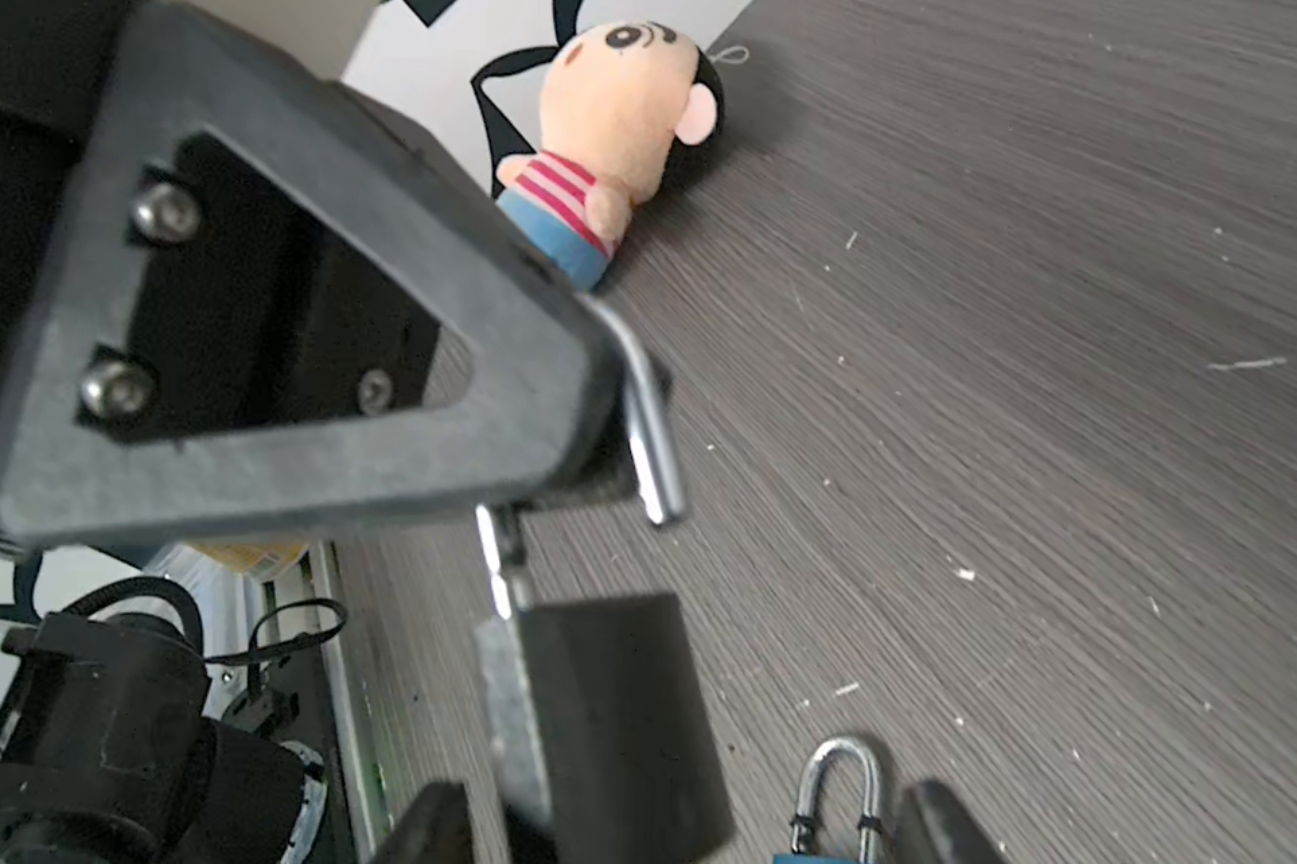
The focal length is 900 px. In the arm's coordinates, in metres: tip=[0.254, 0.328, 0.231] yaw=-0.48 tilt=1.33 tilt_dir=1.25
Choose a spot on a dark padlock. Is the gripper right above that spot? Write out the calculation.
Dark padlock: at (614, 759)
Where the gripper would land: (676, 823)
Gap right in the image ≈ 0.004 m
Gap up in the image ≈ 0.000 m
Image right, in the arm's axes = (cos(yaw), sin(yaw)) = (cos(-0.48), sin(-0.48)) = (0.887, -0.462)
Image up, in the arm's axes = (-sin(yaw), cos(yaw)) = (0.462, 0.887)
Move = gap right × image right + gap up × image up = 0.004 × (0.887, -0.462) + 0.000 × (0.462, 0.887) = (0.004, -0.002) m
Goal = tip + move = (0.254, 0.328) + (0.004, -0.002) = (0.258, 0.326) m
Length of the move = √(0.004² + (-0.002)²) = 0.004 m
Lined up (within 0.02 m)? 0.004 < 0.02, so yes
